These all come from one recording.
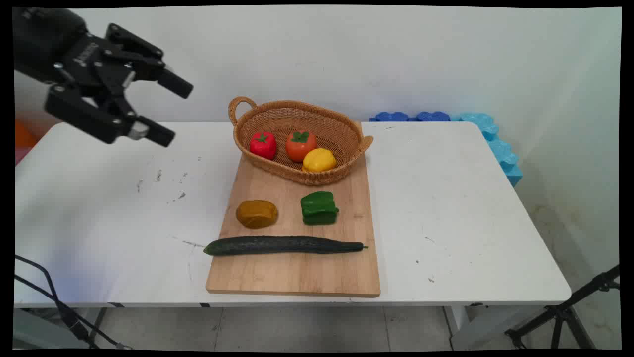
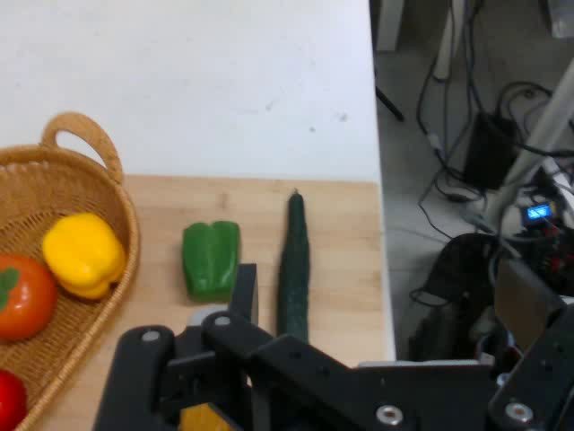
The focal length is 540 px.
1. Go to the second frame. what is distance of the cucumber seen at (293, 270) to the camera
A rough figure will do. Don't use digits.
Twenty-three inches.
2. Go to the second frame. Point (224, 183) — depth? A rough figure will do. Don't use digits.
Twenty-six inches.
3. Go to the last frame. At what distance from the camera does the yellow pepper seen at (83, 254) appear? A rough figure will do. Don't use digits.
Twenty-one inches.
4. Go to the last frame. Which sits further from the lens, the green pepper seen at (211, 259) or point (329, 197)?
Point (329, 197).
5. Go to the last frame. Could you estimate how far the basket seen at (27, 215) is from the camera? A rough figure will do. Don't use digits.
Twenty-five inches.
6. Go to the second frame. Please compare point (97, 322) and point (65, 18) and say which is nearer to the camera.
Point (97, 322).
